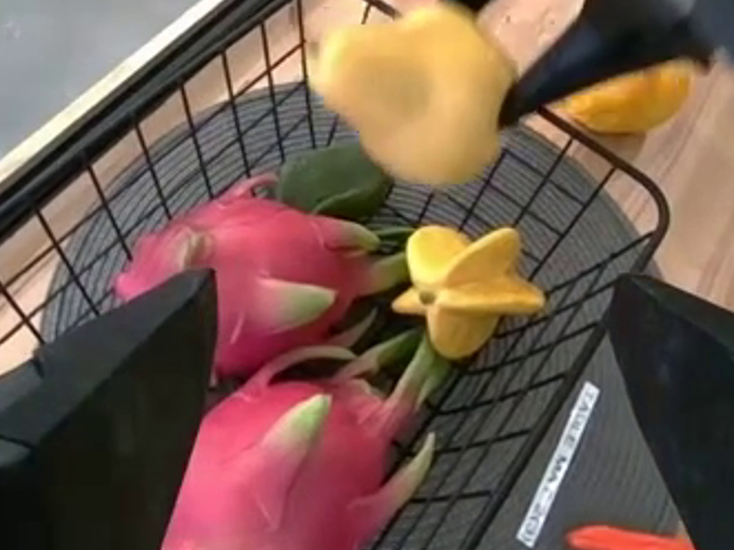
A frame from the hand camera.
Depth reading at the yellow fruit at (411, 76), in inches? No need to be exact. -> roughly 10 inches
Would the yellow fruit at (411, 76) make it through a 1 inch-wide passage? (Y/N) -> N
